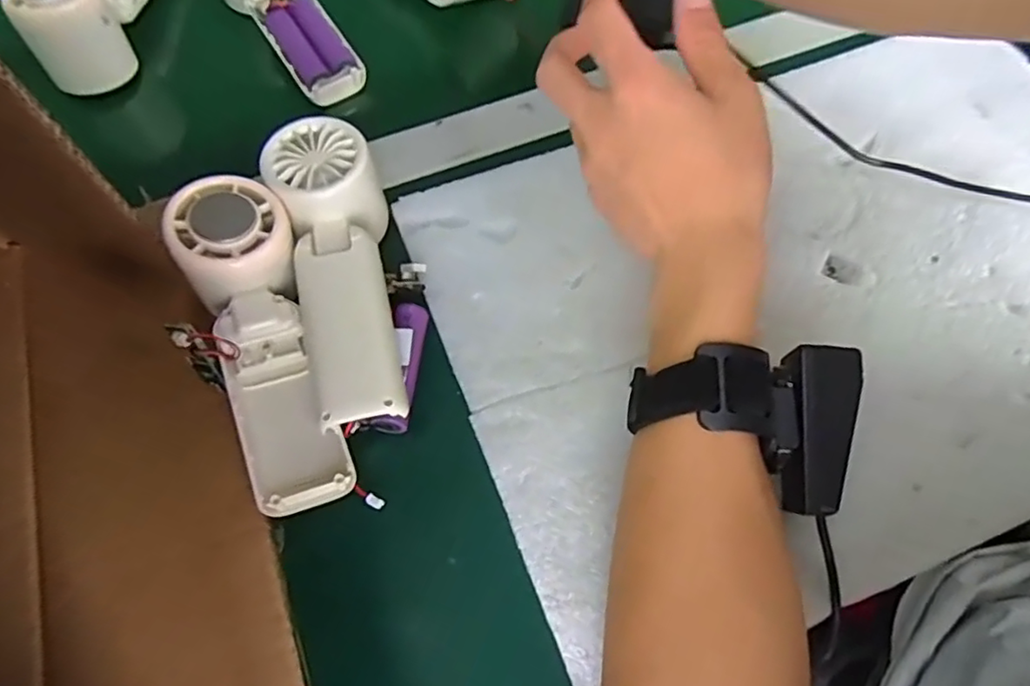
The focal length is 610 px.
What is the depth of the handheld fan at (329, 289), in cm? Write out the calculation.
Opposite edges: (305, 117), (382, 417)
Actual size ~ 15.5 cm
Apparent size = sqrt((382 - 305)**2 + (417 - 117)**2) = 310 px
Depth = focal length * actual size / apparent size = 610 * 15.5 / 310 = 30.5 cm
